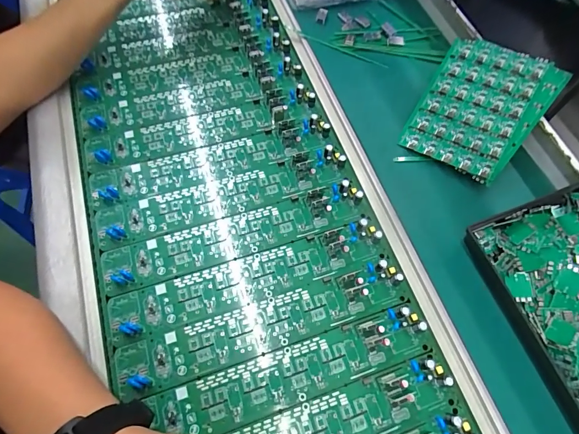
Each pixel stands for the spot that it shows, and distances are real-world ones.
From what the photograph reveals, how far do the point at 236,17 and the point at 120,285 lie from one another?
421mm

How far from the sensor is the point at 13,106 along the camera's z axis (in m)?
0.409

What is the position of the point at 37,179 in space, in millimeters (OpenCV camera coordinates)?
(-276, -41, 389)

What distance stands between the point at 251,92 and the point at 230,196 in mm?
168

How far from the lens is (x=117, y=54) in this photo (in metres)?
0.495

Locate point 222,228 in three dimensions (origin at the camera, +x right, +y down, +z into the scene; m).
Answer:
(-0.074, 0.013, 0.389)

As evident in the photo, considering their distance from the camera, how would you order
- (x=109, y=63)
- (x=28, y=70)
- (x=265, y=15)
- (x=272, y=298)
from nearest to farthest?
(x=272, y=298), (x=28, y=70), (x=109, y=63), (x=265, y=15)

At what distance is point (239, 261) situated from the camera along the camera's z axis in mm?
374

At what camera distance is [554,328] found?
31.8 cm

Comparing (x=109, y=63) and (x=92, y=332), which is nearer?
(x=92, y=332)

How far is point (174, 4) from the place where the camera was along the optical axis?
558 millimetres

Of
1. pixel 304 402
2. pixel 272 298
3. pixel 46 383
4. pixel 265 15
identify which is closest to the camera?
pixel 46 383

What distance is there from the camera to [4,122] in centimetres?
41.2

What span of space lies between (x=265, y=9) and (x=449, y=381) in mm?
563

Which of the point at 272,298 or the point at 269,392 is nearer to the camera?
the point at 269,392

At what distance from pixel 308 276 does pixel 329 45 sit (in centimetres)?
35.8

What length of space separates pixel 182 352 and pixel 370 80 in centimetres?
41.3

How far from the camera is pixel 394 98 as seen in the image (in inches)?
18.41

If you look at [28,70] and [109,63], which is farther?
[109,63]

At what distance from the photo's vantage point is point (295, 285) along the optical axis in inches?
14.34

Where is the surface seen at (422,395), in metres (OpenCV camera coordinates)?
(0.122, 0.164, 0.325)

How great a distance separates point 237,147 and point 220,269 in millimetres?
158

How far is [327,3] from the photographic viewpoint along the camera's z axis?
559mm
